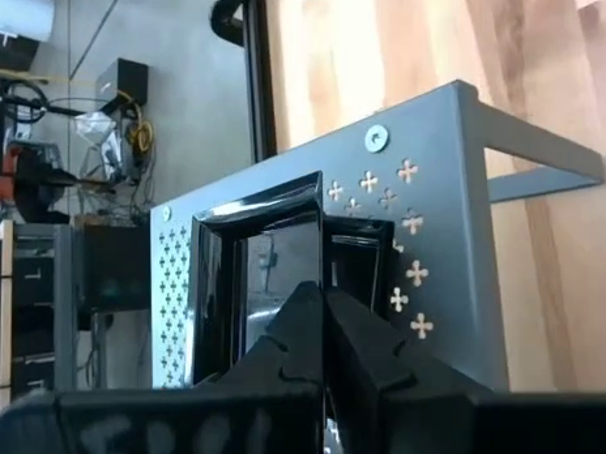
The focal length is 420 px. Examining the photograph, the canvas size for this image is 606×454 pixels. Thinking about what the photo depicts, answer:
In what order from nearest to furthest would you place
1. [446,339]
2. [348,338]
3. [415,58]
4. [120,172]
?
1. [348,338]
2. [446,339]
3. [415,58]
4. [120,172]

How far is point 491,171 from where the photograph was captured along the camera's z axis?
316 millimetres

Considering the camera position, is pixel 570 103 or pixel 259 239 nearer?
pixel 259 239

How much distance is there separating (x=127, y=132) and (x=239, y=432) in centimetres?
251.1

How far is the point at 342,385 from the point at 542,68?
0.994 feet

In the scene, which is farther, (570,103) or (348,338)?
(570,103)

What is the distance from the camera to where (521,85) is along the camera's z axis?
308 mm

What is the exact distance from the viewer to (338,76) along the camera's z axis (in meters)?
0.457

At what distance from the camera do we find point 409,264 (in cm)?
13.8

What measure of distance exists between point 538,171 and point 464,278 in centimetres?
20.7

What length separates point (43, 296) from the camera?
78.89 inches

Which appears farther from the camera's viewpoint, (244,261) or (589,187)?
(589,187)

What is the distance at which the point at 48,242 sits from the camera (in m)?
2.011

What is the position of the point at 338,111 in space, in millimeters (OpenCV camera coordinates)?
(38, -122, 451)

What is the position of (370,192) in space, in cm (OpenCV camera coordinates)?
(2.4, -1.2, 15.1)

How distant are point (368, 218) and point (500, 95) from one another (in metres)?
0.230

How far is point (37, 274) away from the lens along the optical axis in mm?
1984

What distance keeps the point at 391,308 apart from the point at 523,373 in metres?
0.198

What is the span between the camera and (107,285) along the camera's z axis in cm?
192.2

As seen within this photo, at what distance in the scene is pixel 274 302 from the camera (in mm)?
135

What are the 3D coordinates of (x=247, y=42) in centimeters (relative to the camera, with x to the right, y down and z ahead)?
(-7.3, -24.3, 55.5)

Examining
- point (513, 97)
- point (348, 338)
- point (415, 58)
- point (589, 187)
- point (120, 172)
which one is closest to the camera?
point (348, 338)

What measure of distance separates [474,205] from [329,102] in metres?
0.361
